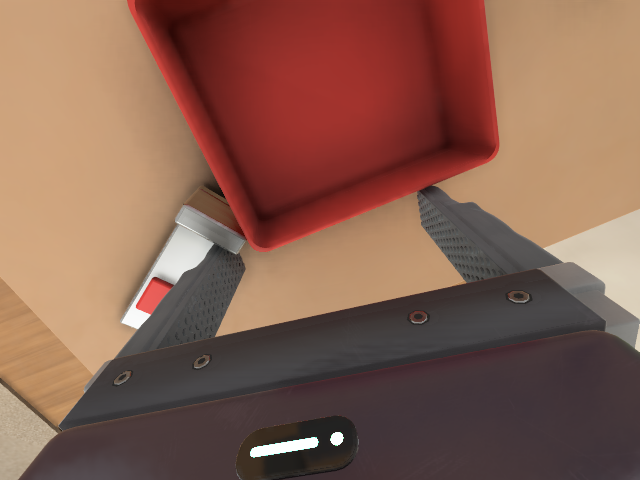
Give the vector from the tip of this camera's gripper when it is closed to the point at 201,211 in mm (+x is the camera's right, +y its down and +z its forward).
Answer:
(-63, -9, -30)

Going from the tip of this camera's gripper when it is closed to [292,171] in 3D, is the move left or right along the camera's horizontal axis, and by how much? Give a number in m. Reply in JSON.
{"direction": "left", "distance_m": 0.021}

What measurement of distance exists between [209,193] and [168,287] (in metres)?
0.07

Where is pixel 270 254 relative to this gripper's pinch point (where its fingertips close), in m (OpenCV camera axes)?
(-0.038, 0.016, 0.031)

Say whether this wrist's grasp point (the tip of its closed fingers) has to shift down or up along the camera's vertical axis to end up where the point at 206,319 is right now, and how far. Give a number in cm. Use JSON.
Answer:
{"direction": "down", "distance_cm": 4.0}

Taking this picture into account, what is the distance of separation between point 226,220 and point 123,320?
11.1 centimetres

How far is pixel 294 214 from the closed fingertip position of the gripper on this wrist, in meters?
0.02

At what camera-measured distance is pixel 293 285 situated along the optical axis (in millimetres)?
229

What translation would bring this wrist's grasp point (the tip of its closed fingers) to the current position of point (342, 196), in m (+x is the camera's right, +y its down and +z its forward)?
(0.010, -0.021, 0.004)

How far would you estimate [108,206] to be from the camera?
18.8cm

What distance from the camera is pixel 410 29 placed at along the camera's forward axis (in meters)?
0.17

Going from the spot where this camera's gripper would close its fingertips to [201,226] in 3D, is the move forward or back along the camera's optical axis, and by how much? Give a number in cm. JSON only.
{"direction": "back", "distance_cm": 3.0}

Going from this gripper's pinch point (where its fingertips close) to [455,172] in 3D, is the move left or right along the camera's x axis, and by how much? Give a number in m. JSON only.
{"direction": "right", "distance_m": 0.067}

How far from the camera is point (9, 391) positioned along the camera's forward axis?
1081 millimetres

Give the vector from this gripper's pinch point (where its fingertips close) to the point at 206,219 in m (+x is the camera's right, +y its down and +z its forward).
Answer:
(-0.061, -0.005, -0.030)

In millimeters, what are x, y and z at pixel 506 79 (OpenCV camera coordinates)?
(119, -103, 198)

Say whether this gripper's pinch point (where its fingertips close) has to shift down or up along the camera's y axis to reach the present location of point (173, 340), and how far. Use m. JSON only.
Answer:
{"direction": "down", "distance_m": 0.041}

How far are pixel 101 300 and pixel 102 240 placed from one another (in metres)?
0.04

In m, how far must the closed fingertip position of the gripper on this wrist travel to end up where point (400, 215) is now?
0.07

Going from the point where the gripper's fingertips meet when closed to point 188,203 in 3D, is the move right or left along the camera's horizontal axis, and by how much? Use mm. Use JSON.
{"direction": "left", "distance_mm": 69}
